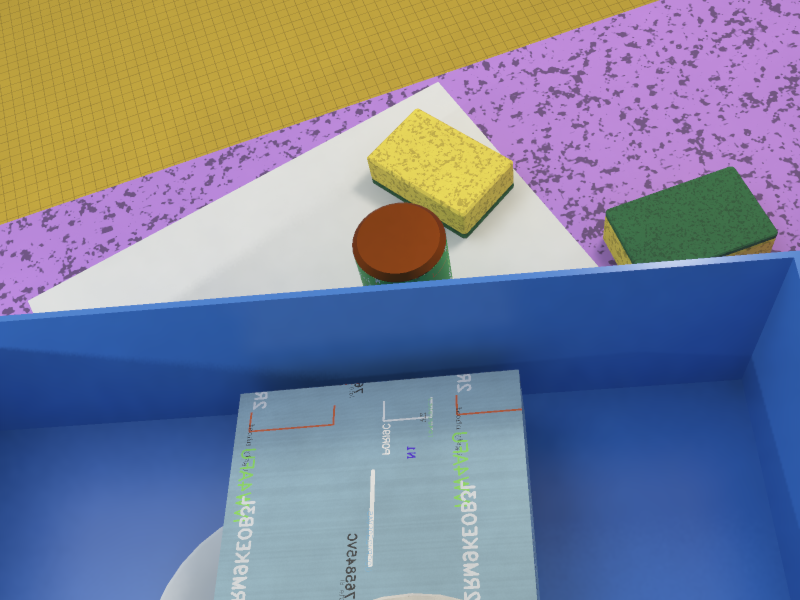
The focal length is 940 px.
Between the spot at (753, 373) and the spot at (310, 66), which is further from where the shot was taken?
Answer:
spot at (310, 66)
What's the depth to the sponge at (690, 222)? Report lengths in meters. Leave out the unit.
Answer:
0.726
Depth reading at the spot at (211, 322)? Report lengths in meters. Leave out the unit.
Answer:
0.607
